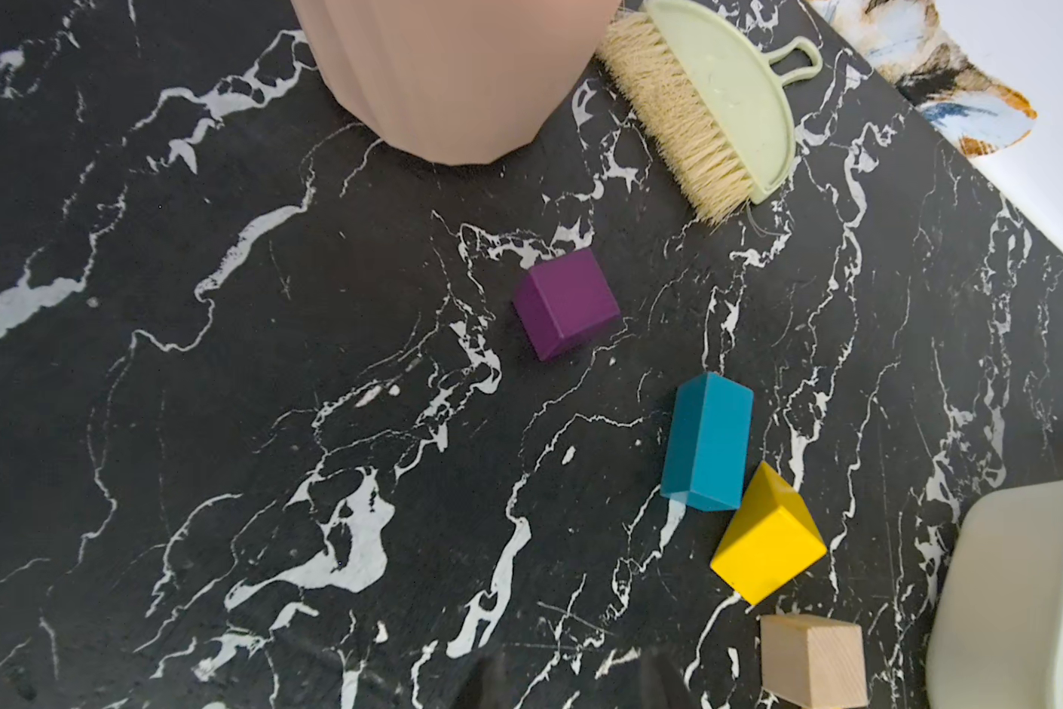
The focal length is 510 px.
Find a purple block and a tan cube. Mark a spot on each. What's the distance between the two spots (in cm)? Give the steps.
Purple block: pixel (565, 300), depth ≈ 19.6 cm
Tan cube: pixel (811, 652), depth ≈ 20.0 cm
Gap across the image ≈ 16.2 cm
Depth gap = 20.0 − 19.6 = 0.4 cm
Distance = √(gap across the image² + depth gap²) = √(16.2² + 0.4²) = 16.2 cm
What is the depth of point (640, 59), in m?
0.27
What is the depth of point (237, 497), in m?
0.17
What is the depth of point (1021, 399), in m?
0.33
